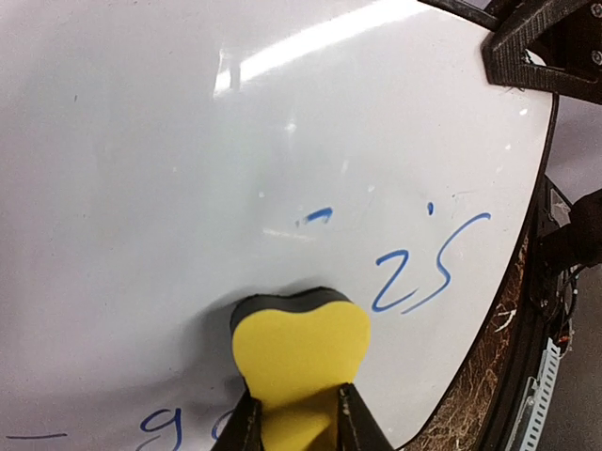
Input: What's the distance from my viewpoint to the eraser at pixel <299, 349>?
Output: roughly 8 centimetres
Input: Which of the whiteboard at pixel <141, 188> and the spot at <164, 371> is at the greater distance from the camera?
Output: the spot at <164, 371>
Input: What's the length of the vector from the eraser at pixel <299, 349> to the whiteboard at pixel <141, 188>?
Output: roughly 6 centimetres
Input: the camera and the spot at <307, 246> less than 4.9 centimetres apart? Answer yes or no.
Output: no
